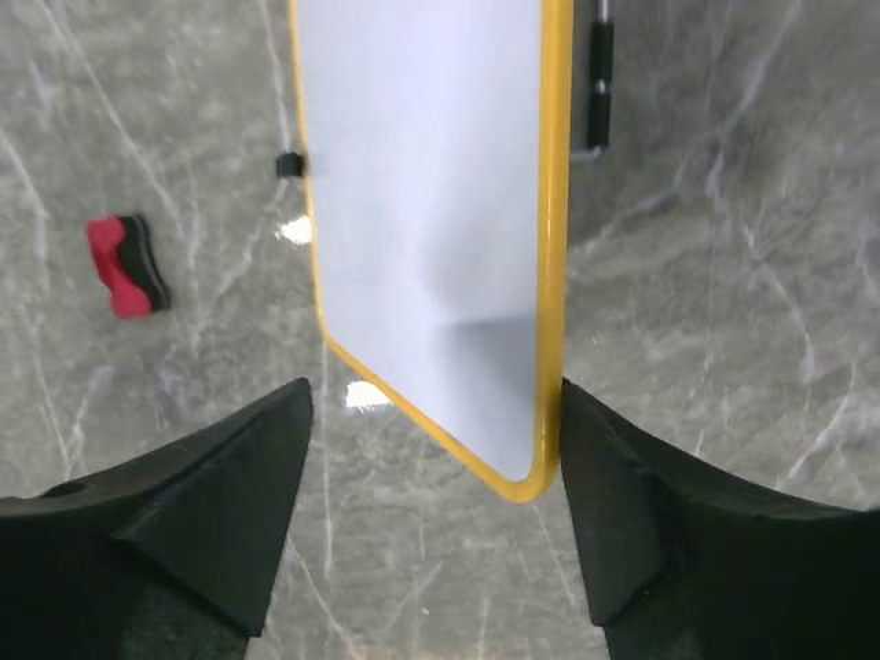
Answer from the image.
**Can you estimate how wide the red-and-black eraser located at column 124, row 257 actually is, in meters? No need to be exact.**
0.04

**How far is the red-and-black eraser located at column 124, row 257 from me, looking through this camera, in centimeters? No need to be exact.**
37

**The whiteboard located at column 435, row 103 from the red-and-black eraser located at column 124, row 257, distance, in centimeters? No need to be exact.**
30

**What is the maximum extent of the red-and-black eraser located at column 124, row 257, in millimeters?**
70

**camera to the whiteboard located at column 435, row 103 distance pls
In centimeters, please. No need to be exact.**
17

